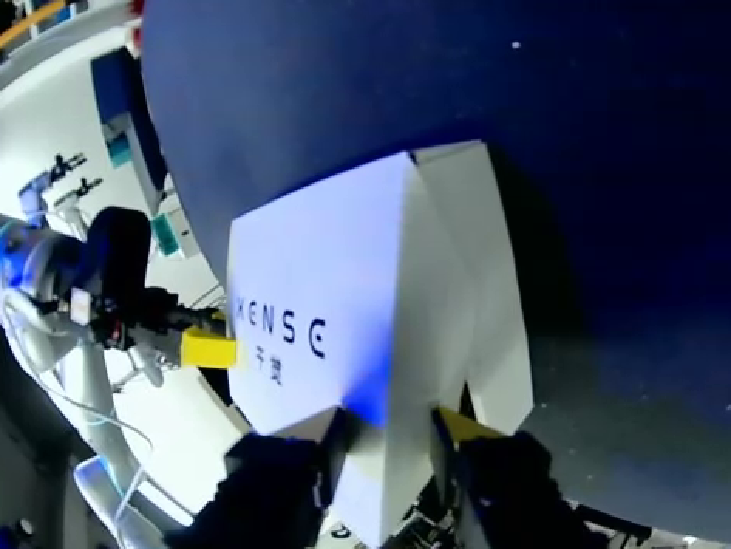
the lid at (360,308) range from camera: 10.4 centimetres
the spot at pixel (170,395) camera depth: 256.6 centimetres
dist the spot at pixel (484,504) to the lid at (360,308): 6.9 centimetres
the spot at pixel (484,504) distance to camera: 5.5 centimetres
